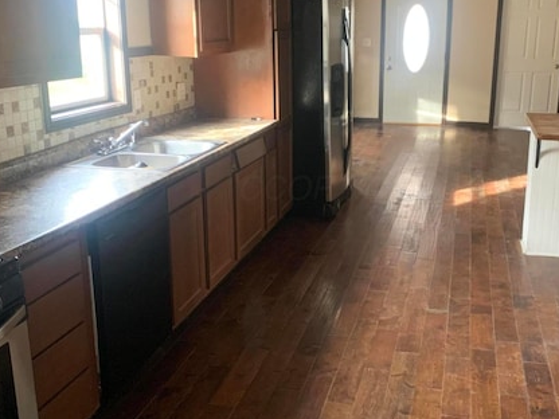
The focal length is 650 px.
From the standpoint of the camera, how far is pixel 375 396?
2714mm

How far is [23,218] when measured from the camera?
89.9 inches

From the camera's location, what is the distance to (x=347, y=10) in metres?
5.05

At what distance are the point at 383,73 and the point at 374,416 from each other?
710 cm

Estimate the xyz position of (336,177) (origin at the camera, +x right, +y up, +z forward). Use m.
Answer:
(0.46, 0.25, 5.15)

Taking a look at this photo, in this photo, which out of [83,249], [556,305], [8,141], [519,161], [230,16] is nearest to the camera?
[83,249]

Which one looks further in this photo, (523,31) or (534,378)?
(523,31)

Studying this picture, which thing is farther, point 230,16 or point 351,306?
point 230,16

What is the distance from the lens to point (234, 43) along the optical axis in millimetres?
4366

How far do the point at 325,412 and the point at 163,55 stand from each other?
2.34 meters

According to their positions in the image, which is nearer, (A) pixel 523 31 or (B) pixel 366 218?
(B) pixel 366 218

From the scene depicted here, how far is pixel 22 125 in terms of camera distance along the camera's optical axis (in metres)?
2.87

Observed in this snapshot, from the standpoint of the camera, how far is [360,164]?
689 cm

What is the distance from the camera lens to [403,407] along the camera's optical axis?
2.63 m

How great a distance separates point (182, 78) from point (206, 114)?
1.10 feet

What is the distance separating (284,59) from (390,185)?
1970 millimetres

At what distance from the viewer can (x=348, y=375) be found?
2886 mm

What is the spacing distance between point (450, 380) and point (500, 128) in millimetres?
6711

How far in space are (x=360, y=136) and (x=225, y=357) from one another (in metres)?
5.71

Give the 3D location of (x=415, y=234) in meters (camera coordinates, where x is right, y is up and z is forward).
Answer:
(1.01, -0.18, 4.71)

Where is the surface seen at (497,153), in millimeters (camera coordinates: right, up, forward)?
(2530, 646, 7301)

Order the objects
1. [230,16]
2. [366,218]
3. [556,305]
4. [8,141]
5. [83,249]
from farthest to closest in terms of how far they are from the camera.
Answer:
[366,218]
[230,16]
[556,305]
[8,141]
[83,249]

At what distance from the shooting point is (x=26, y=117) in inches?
114
